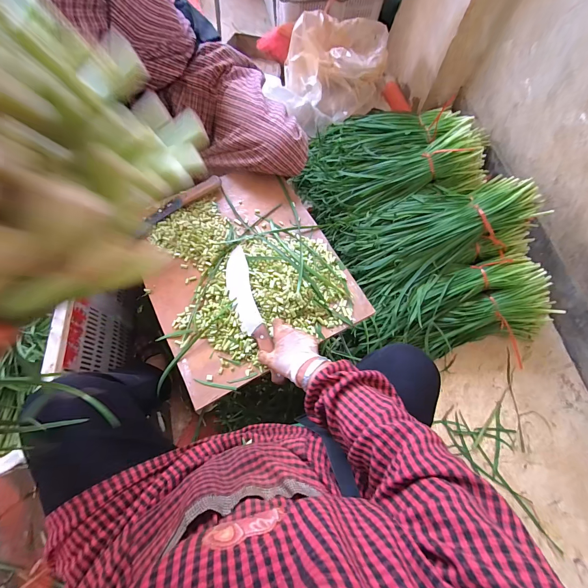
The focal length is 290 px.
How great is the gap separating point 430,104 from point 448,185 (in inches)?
19.83

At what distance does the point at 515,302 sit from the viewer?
0.76 metres

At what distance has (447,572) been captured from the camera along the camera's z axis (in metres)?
0.22

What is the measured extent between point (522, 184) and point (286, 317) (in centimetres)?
67.0

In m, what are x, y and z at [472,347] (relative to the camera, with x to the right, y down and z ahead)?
(0.539, 0.161, 0.886)

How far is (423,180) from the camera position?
2.888 feet

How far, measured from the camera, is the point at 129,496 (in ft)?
1.34

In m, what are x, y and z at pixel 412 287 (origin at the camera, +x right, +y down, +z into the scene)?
(0.320, -0.017, 0.796)

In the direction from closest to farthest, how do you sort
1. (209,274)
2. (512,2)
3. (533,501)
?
(209,274) < (533,501) < (512,2)

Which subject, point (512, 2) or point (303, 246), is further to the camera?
point (512, 2)

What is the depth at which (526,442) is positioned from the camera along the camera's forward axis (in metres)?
0.81

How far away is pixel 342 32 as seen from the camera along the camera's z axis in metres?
1.01

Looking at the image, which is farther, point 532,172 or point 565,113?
point 532,172

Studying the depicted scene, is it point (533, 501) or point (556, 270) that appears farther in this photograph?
point (556, 270)

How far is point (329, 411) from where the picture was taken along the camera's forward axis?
0.40 metres

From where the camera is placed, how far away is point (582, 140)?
750 mm

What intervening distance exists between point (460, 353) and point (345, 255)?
45.6 cm

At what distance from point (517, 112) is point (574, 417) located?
933mm

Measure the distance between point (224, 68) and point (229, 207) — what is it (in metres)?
0.36

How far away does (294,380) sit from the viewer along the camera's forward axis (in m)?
0.47

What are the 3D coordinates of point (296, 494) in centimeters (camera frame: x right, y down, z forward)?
(0.3, 23.7, 34.7)

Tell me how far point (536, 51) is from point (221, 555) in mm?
1312

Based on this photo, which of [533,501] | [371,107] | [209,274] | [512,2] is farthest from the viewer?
[371,107]
